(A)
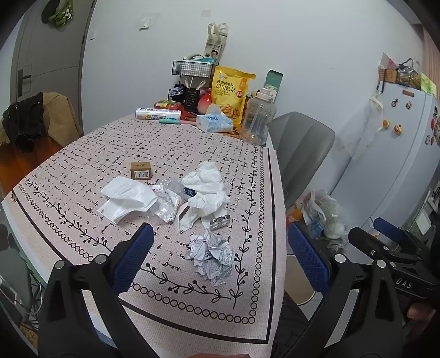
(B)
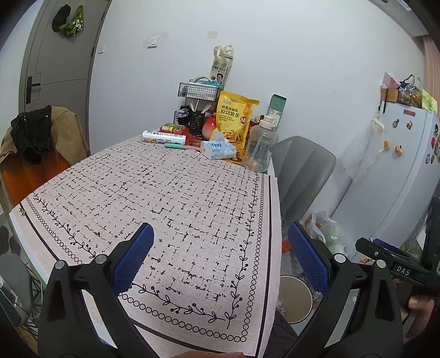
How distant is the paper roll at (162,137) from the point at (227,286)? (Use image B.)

Roughly 0.636 meters in a straight line.

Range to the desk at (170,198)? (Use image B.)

Roughly 0.426 meters.

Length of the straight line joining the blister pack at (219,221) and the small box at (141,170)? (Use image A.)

roughly 0.197 meters

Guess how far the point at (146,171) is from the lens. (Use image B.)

Looks like 0.505 meters.

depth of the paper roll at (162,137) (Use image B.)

Maybe 0.701 meters.

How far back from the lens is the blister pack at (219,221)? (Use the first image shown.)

0.302 meters.

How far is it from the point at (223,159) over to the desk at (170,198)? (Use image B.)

Straight line: 0.357 meters.

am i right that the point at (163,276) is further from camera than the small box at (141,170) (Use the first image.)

no

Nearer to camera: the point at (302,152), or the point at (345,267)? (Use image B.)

the point at (345,267)

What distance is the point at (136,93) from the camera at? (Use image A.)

Around 1.130 meters.

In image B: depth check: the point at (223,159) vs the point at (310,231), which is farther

It's the point at (310,231).

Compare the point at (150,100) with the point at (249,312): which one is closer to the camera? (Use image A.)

It looks like the point at (249,312) is nearer.

